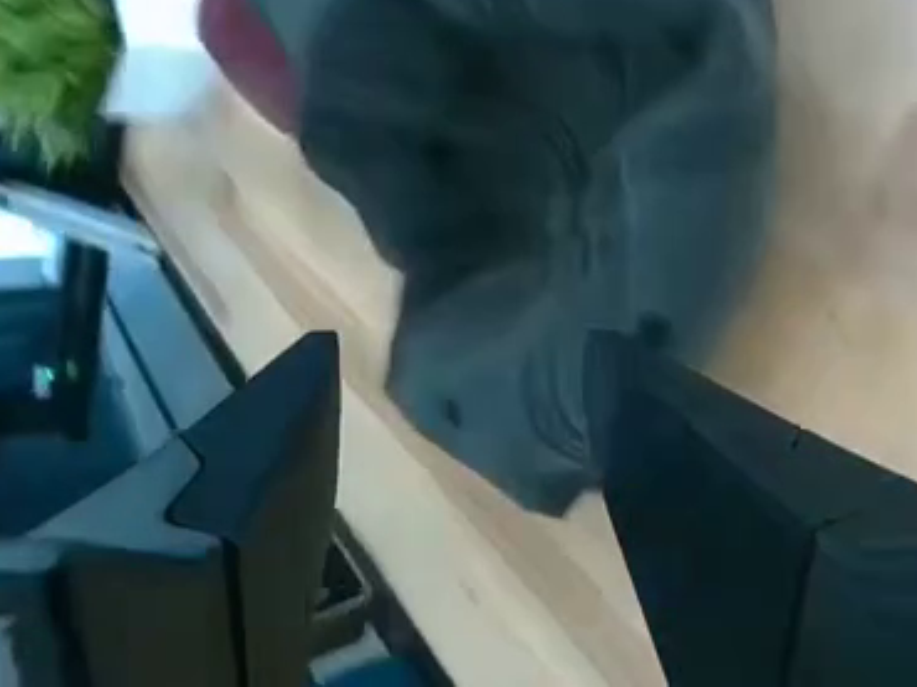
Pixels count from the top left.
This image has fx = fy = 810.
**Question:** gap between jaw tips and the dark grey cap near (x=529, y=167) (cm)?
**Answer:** 16.3

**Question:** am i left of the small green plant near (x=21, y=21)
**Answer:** No

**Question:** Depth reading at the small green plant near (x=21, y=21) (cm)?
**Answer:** 42.8

